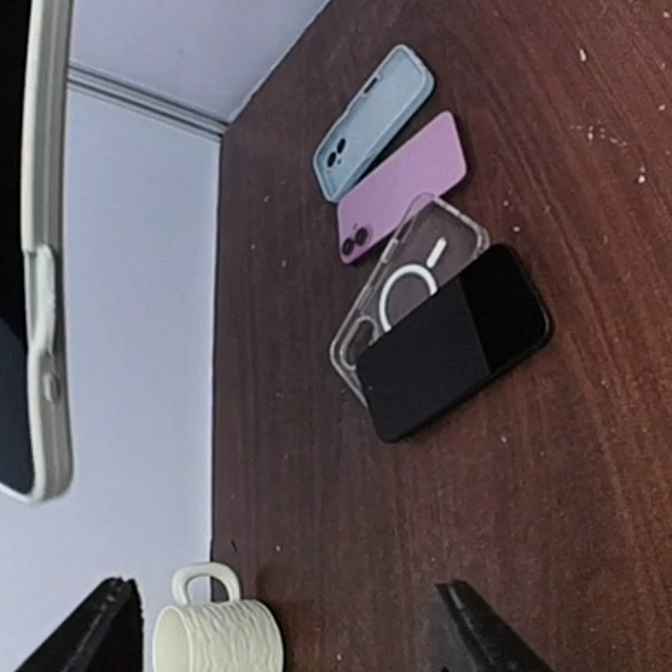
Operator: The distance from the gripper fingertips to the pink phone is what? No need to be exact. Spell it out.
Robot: Fifteen inches
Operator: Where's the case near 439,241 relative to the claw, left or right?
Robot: Right
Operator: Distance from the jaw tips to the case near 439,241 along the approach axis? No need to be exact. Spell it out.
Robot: Thirteen inches
